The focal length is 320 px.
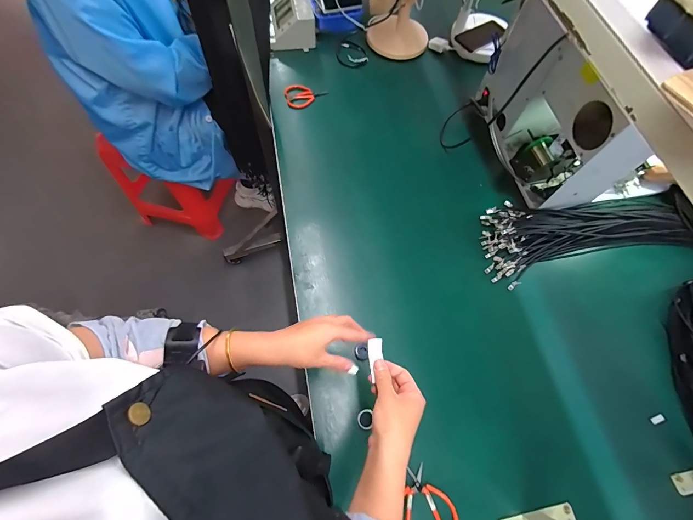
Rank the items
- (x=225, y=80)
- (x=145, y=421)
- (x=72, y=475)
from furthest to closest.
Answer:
(x=225, y=80), (x=145, y=421), (x=72, y=475)

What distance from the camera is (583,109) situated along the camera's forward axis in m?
0.591

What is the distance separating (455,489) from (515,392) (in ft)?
0.647

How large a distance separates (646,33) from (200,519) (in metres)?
0.507

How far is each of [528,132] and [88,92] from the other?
3.793 feet

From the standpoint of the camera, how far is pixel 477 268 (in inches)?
28.03

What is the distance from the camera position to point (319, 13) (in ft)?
3.154

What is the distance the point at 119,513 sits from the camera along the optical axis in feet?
0.622

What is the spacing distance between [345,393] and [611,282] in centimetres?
62.8

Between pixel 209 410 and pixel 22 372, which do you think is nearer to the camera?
pixel 22 372

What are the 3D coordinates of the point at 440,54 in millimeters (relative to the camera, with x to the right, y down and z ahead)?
(285, -624, 966)

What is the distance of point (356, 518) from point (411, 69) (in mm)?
1053

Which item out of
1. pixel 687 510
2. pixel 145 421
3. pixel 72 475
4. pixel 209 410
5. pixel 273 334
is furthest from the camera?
pixel 687 510

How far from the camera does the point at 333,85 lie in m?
0.923

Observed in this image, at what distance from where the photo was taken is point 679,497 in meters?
0.542

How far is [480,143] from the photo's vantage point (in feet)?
2.817

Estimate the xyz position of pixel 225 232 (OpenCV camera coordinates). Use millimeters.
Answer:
(-571, -128, 1506)

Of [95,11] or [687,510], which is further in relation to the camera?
[95,11]

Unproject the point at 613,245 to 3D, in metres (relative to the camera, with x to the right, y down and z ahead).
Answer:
(0.616, -0.033, 0.735)

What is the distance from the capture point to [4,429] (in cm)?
17.4

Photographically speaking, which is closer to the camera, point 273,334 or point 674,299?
point 273,334

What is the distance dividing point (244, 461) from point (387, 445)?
0.531ft

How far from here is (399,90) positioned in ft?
2.929
